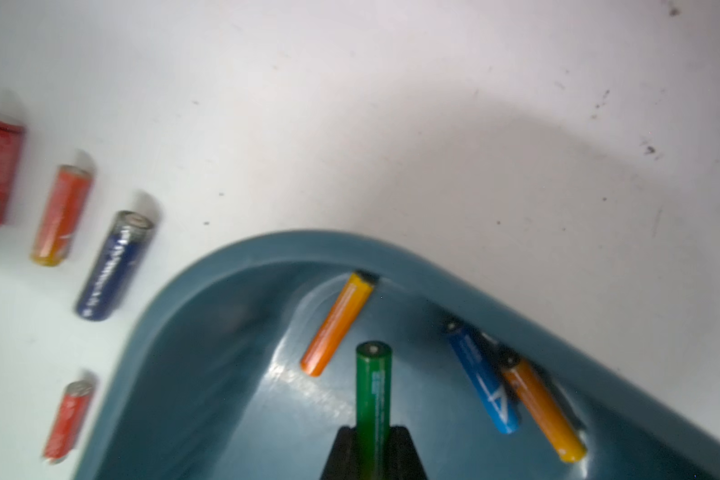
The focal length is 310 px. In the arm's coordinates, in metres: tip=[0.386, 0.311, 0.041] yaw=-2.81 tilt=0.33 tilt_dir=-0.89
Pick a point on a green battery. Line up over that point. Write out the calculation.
Green battery: at (373, 385)
Spot straight below the gripper: (365, 444)
Error right in the picture ≈ 0.003 m
Error up in the picture ≈ 0.023 m
Picture right, in the arm's axes = (cos(yaw), sin(yaw)) = (cos(-2.81), sin(-2.81)) = (-0.946, -0.326)
Picture up, in the arm's axes = (-sin(yaw), cos(yaw)) = (0.326, -0.946)
Move = error right × picture right + error up × picture up = 0.003 × (-0.946, -0.326) + 0.023 × (0.326, -0.946) = (0.005, -0.023) m
Target = tip + move = (0.386, 0.311) + (0.005, -0.023) = (0.391, 0.288) m
Distance to move = √(0.005² + (-0.023)²) = 0.024 m
Lined up before the move (within 0.02 m)? 0.024 ≥ 0.02, so no
